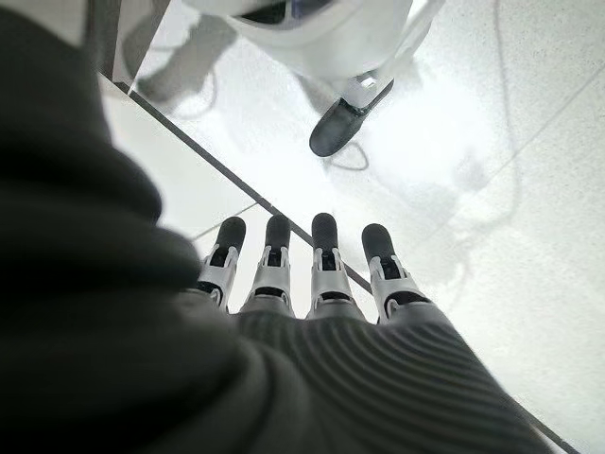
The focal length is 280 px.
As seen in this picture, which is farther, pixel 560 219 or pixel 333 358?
pixel 560 219

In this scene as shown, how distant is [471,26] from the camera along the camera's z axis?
0.437 m

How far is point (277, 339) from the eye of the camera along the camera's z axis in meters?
0.068

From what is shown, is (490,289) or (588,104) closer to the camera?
(588,104)

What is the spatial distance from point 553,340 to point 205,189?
693mm

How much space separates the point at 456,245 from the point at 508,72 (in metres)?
0.293

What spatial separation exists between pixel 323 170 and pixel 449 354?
1.716 ft

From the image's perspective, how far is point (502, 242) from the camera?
50.6cm

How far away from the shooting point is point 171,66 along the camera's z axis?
595mm

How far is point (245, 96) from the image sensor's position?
0.571 meters

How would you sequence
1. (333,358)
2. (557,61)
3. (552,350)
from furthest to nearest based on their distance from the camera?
(552,350) → (557,61) → (333,358)

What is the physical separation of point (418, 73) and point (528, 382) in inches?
24.78

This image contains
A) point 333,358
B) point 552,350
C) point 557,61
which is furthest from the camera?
point 552,350

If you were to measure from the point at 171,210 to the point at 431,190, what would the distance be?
0.447m

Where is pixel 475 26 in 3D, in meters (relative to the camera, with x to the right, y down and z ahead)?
(0.308, -0.317, 0.435)

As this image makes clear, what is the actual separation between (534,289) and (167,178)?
2.170 ft

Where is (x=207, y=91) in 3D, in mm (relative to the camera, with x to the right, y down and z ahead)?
(-145, -286, 588)

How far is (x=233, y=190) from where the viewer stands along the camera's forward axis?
1.631 feet

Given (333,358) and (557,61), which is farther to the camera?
(557,61)

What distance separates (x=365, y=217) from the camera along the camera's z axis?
0.563 metres

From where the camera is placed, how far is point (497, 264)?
0.518 meters

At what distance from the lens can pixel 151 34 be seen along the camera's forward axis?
57.4cm

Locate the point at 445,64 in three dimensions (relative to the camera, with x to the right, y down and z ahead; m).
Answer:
(0.275, -0.269, 0.461)
